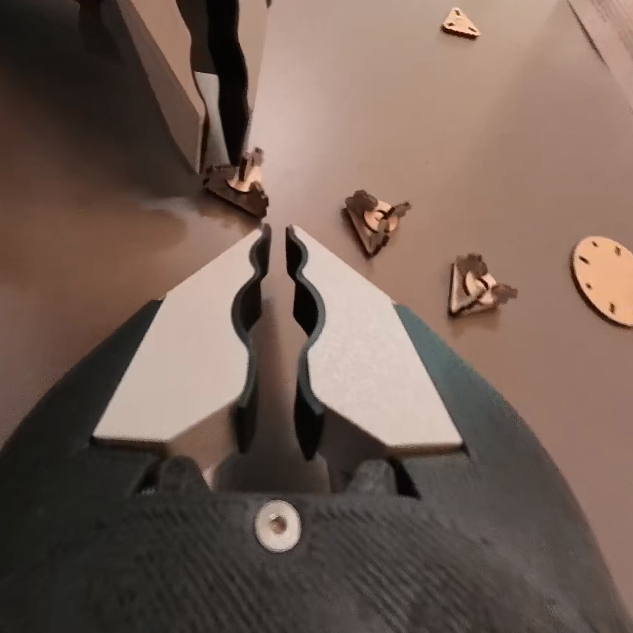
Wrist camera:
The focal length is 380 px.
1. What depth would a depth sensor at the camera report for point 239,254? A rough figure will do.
I'd say 0.11 m.
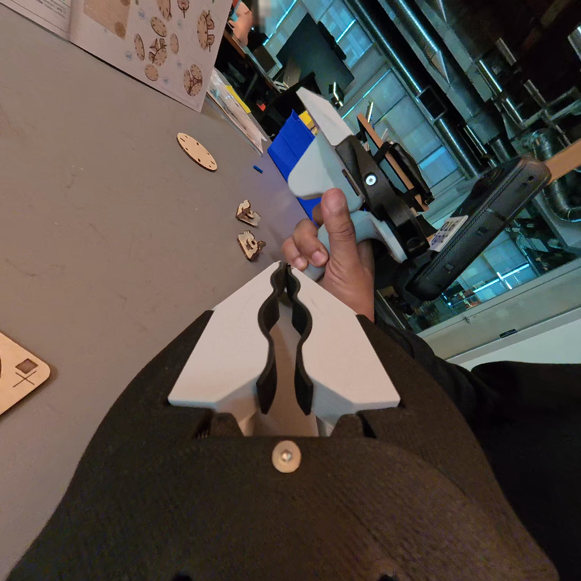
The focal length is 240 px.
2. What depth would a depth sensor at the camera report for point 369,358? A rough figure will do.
I'd say 0.08 m.
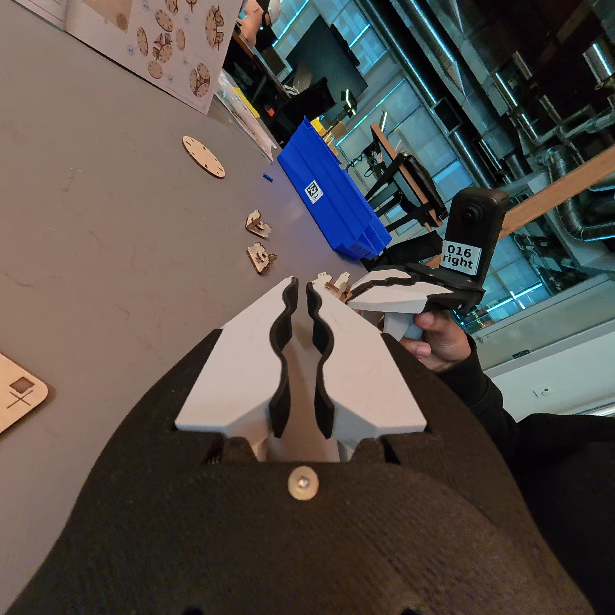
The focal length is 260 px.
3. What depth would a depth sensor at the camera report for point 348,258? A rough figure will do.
I'd say 0.63 m.
